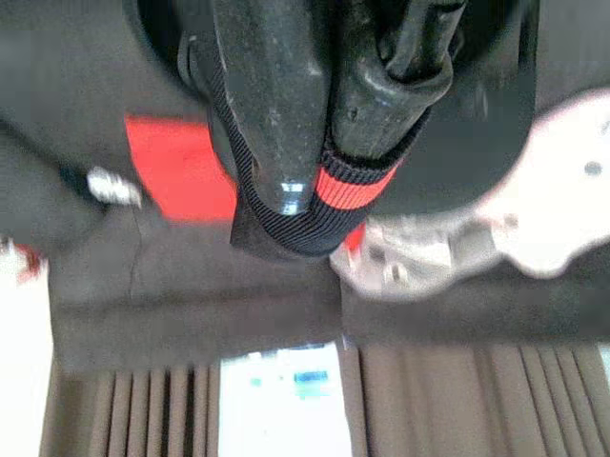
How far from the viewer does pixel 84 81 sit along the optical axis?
647 mm

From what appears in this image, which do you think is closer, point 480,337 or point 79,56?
point 79,56

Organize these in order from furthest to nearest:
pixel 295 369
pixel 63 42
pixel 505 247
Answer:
pixel 295 369 > pixel 505 247 > pixel 63 42

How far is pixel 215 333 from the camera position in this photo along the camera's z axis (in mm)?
1011

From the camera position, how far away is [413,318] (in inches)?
39.28

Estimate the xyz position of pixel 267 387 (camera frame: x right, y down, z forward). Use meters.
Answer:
(-0.124, 0.506, 1.229)

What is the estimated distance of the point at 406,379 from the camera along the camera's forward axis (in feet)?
3.794

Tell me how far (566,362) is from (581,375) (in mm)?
58

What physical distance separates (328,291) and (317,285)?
34 mm

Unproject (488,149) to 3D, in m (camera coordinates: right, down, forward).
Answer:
(0.229, -0.104, 0.477)

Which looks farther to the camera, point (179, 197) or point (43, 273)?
point (43, 273)

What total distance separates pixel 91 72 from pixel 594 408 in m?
1.498

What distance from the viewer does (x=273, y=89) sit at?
58mm

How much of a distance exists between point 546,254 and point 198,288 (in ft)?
2.769

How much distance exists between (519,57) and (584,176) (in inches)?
14.72

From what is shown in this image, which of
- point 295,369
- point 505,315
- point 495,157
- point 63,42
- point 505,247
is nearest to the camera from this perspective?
point 495,157

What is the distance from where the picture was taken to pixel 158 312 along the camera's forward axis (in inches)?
39.62

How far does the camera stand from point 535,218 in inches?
31.12

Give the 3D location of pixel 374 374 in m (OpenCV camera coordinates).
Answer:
(0.211, 0.441, 1.170)

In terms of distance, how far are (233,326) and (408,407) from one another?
0.579 meters

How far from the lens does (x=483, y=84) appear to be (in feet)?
1.542

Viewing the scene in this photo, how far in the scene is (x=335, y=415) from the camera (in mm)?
1178
